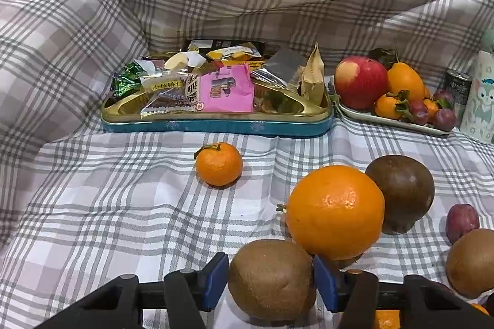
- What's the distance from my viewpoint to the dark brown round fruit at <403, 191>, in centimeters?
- Approximately 20.0 centimeters
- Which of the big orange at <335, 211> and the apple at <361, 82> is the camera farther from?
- The apple
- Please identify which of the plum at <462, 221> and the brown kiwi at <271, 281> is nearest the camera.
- The brown kiwi
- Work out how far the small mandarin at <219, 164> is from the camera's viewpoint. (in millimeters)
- Approximately 239 millimeters
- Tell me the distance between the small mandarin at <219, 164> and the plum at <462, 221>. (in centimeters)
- Approximately 23.0 centimeters
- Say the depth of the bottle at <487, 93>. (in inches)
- Approximately 12.1 inches
